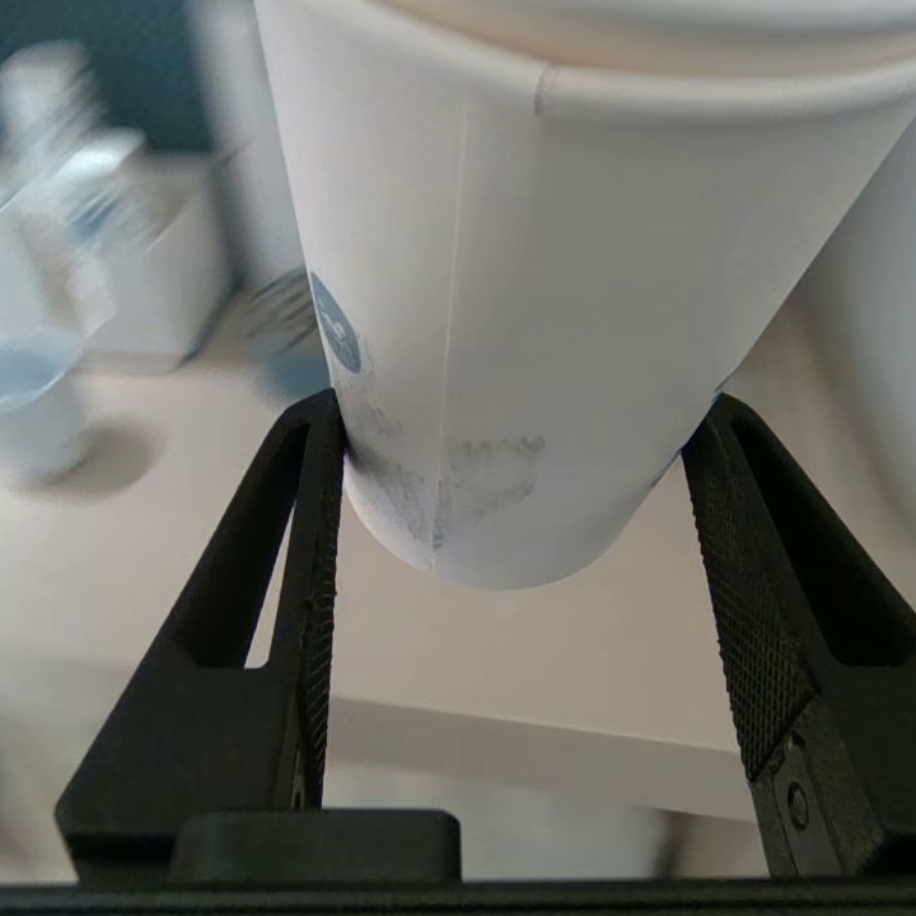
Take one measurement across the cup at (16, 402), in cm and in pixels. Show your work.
True span ≈ 9.9 cm
Endpoints: (11, 334), (22, 479)
Span in pixels = √((22 − 11)² + (479 − 334)²) = 145 px
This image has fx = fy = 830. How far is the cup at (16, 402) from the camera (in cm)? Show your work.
Distance from the camera = focal length × true span ÷ span in pixels = 830 × 9.9 ÷ 145 = 56.7 cm
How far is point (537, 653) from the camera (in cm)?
45.3
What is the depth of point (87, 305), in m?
0.634
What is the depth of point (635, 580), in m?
0.483
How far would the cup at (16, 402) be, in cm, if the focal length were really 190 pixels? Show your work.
Distance from the camera = focal length × true span ÷ span in pixels = 190 × 9.9 ÷ 145 = 13.0 cm
